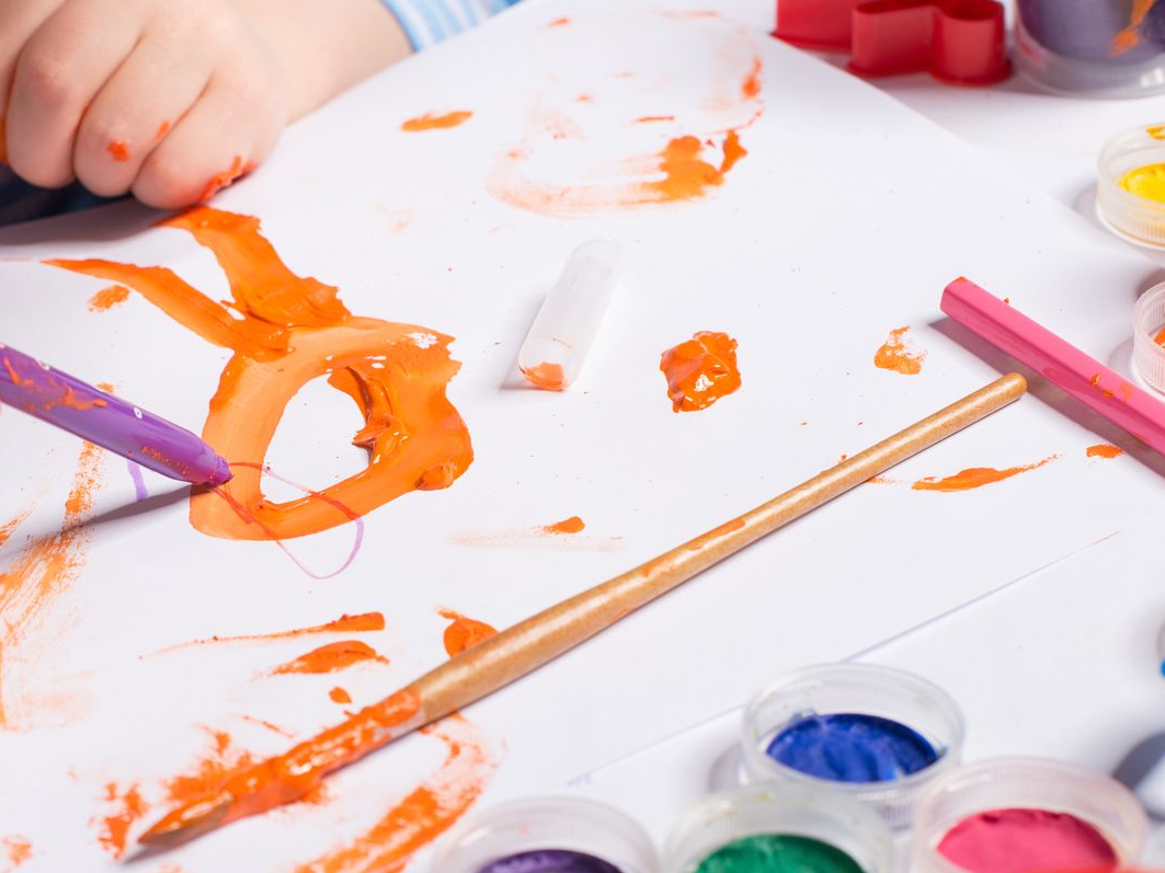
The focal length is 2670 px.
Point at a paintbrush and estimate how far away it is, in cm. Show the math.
Pixel: (550, 634)
Edges: (138, 843), (1020, 381)
Span in the image = √((1020 − 138)² + (843 − 381)²) = 996 px
Physical span ≈ 16.2 cm
Depth = focal length × physical span ÷ span in the image = 2670 × 16.2 ÷ 996 = 43.4 cm
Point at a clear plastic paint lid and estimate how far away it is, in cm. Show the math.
Pixel: (1018, 827)
Edges: (910, 849), (1141, 803)
Span in the image = √((1141 − 910)² + (849 − 803)²) = 236 px
Physical span ≈ 3.5 cm
Depth = focal length × physical span ÷ span in the image = 2670 × 3.5 ÷ 236 = 39.6 cm
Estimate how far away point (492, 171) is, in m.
0.562
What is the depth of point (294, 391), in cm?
50.6
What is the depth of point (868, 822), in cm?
39.4
